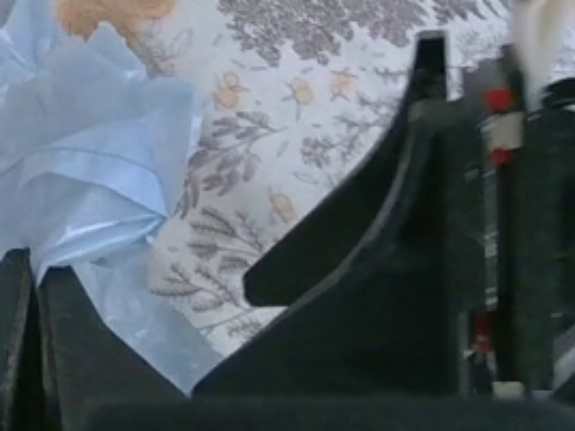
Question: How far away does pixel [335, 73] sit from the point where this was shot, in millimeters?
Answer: 526 mm

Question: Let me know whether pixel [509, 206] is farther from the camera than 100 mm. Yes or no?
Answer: yes

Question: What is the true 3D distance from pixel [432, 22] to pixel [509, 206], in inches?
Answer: 13.7 in

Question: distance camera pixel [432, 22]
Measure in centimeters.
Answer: 58.0 cm

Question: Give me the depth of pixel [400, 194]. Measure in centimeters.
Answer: 24.4 cm

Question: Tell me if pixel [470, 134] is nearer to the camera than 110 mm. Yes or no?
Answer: no

